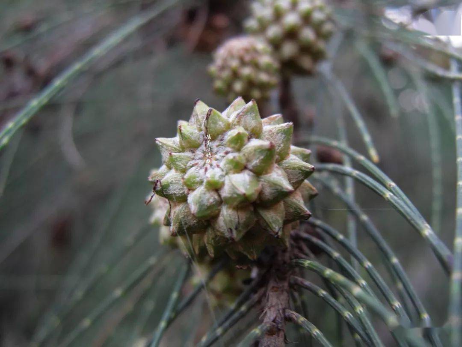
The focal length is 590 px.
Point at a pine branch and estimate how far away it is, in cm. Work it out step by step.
Position in the image: (385, 250)
Edge pixels: (318, 177), (431, 325)
Size in the image = √((431 − 318)² + (325 − 177)²) = 186 px
True size ≈ 1.9 cm
Distance = focal length × true size ÷ size in the image = 590 × 1.9 ÷ 186 = 6.0 cm
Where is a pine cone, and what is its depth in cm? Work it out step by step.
Position in the image: (234, 179)
Edge pixels: (156, 140), (308, 217)
Size in the image = √((308 − 156)² + (217 − 140)²) = 170 px
True size ≈ 1.7 cm
Distance = focal length × true size ÷ size in the image = 590 × 1.7 ÷ 170 = 5.9 cm
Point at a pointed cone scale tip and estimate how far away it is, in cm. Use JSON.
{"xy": [234, 222], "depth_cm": 5.7}
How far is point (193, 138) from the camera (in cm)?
6.2
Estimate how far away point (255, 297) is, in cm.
6.3
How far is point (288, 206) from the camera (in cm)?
5.9
